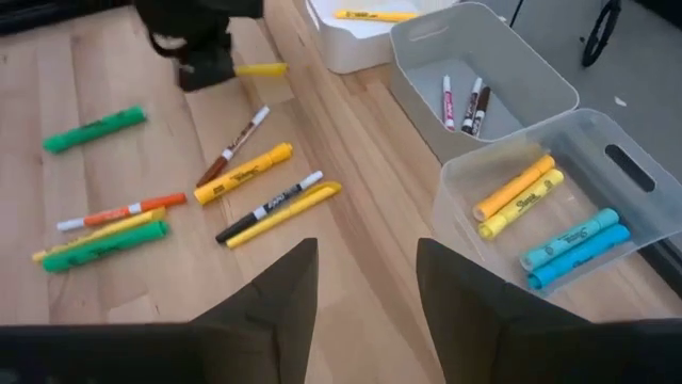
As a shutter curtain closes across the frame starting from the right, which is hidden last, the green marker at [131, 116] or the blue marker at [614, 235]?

The green marker

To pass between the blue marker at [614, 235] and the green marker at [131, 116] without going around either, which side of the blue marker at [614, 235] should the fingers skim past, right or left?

Left

